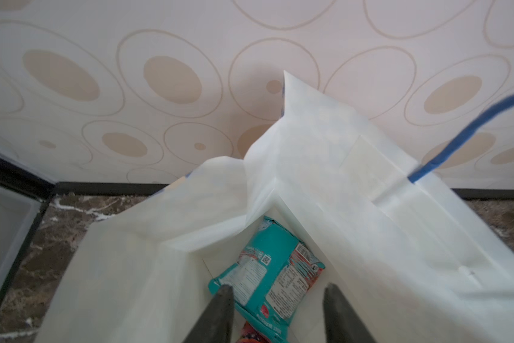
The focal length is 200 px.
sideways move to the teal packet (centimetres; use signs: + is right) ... -0.4
